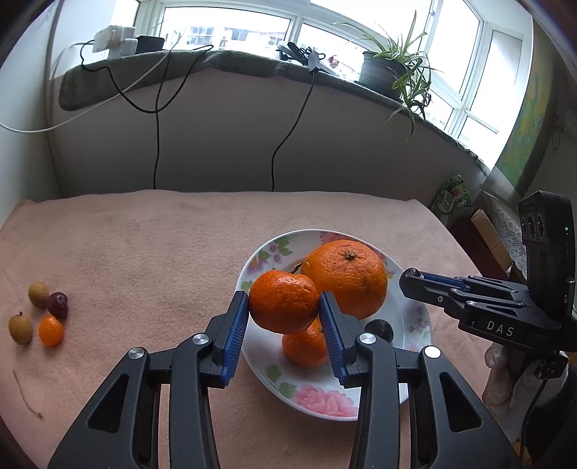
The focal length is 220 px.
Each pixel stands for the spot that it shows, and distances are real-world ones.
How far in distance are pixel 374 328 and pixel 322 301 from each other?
90 millimetres

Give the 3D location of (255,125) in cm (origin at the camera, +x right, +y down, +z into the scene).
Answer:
(-5.2, -20.6, 35.9)

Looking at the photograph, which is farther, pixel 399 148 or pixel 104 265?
pixel 399 148

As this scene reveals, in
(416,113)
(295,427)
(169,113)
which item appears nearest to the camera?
(295,427)

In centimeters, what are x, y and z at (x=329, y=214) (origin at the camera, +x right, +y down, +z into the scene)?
(6.5, -3.7, 31.0)

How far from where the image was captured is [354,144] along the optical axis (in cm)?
45.3

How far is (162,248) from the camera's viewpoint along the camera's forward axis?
19.7cm

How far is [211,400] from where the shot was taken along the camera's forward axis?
4.55 inches

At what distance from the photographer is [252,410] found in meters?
0.116

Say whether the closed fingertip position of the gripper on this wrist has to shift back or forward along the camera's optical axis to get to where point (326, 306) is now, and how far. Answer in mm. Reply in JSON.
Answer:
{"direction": "back", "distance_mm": 27}

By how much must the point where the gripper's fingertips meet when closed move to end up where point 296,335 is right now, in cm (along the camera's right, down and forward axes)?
(0.8, 2.8, 0.5)

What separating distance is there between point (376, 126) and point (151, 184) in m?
0.503

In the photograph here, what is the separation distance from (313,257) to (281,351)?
7.7 centimetres

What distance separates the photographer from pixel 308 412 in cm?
10.0

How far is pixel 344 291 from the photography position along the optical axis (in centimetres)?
14.9

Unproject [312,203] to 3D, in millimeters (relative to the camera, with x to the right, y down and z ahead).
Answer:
(40, -52, 317)

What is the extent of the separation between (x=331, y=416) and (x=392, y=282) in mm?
150

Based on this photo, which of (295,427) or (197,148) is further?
(197,148)

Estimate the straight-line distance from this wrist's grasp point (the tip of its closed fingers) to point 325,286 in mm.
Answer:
38

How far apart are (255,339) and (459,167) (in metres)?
0.933

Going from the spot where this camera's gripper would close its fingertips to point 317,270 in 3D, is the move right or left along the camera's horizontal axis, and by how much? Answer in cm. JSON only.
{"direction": "right", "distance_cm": 2.5}

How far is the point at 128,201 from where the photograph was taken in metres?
0.229

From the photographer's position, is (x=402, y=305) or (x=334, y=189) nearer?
(x=402, y=305)

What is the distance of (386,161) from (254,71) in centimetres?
40.0

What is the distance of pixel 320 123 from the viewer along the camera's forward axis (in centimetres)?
39.5

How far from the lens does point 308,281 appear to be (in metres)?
0.118

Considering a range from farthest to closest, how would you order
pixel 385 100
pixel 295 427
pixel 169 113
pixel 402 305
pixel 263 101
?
pixel 385 100 → pixel 263 101 → pixel 169 113 → pixel 402 305 → pixel 295 427
